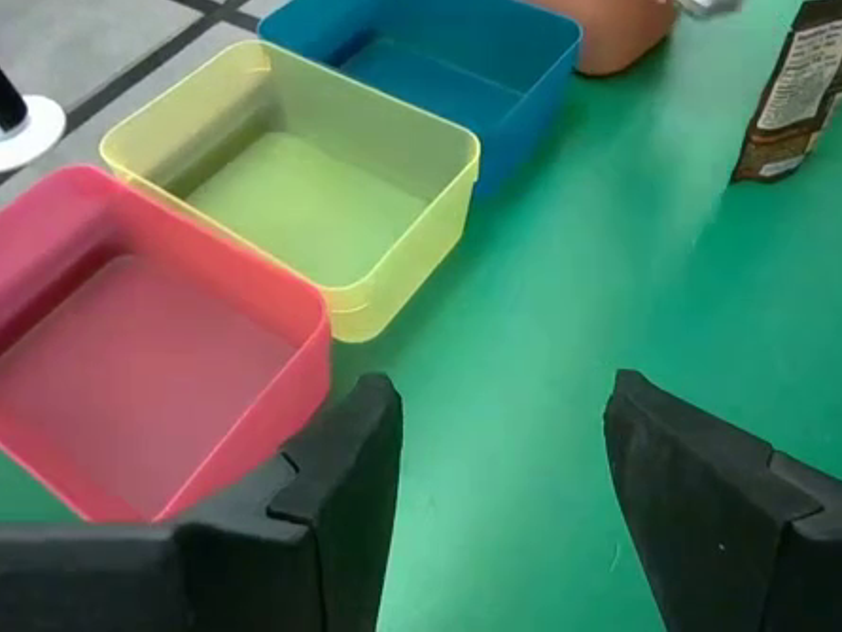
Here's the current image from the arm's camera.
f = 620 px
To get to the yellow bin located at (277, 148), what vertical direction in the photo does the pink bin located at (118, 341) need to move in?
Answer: up
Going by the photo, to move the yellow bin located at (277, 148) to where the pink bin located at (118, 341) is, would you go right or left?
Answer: left
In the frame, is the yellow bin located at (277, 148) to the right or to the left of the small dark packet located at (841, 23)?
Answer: left
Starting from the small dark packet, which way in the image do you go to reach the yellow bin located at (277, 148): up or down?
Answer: down
